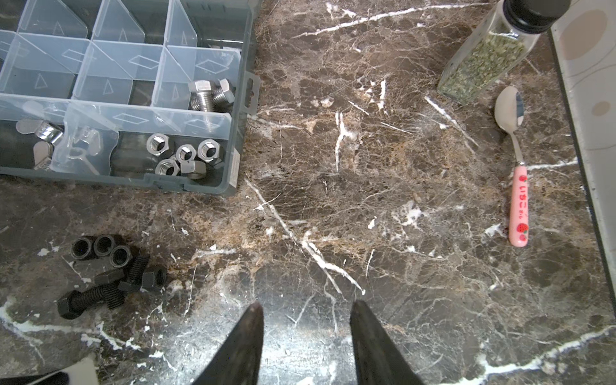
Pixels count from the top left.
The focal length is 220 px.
Input: Of two statements, 'the pink-handled spoon @ (510, 105) is left of the centre' and 'the pink-handled spoon @ (510, 105) is right of the centre', which is true, the second or the first?
(A) the second
(B) the first
Output: A
Input: To bring the grey translucent plastic organiser box @ (99, 58) to the middle of the view, should the image content be dragged right or left?
(A) left
(B) right
Output: B
